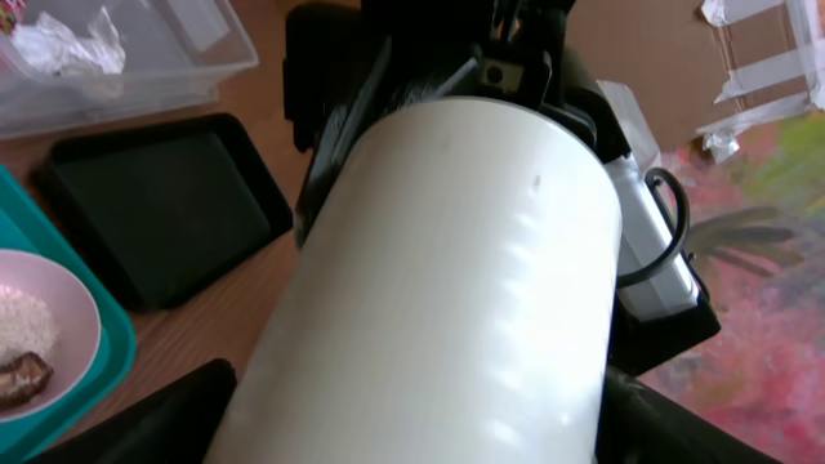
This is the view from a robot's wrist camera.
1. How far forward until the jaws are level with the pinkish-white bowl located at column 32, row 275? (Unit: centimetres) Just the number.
21.5
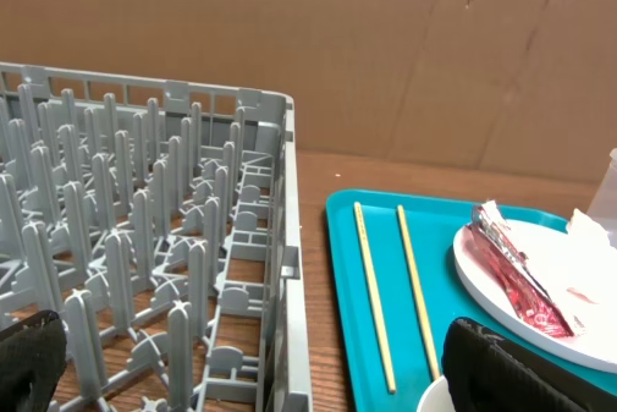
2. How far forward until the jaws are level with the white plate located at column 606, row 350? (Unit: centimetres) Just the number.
15.3
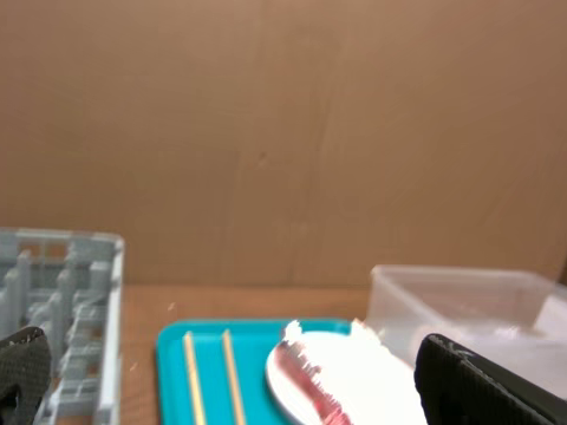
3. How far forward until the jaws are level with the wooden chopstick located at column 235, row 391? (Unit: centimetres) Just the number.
21.4
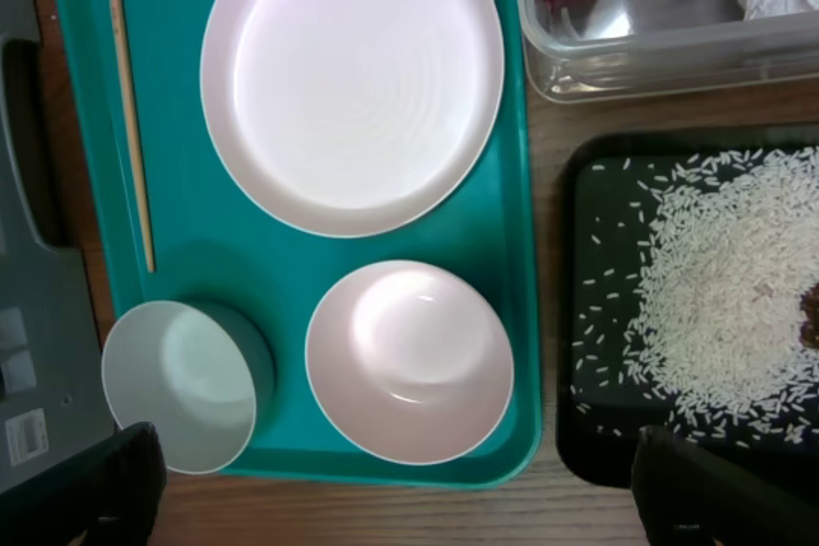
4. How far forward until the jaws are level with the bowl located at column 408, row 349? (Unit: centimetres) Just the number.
18.9
